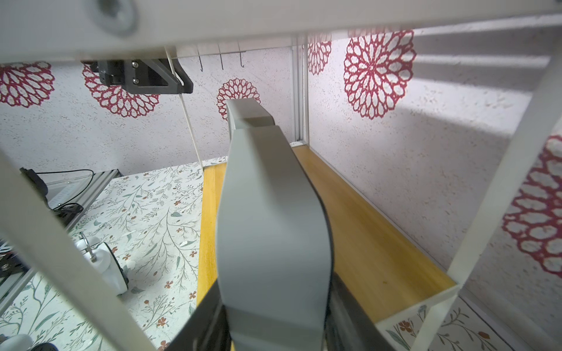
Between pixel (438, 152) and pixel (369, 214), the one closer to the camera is pixel (369, 214).
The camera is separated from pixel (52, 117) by 63.7cm.
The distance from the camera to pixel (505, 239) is 27.8cm.
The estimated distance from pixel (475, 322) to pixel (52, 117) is 113.0cm.
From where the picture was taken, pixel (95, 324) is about 6.2cm away.
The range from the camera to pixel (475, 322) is 27.0cm.
